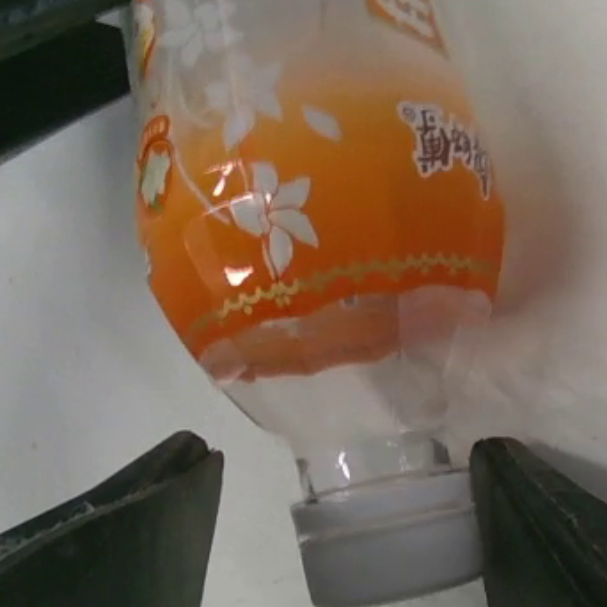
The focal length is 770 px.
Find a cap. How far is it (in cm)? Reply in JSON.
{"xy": [387, 535], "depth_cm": 11.8}
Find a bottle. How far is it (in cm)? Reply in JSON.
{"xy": [318, 213], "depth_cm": 10.7}
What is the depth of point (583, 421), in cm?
13.9
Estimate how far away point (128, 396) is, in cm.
24.6
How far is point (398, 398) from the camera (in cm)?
11.9
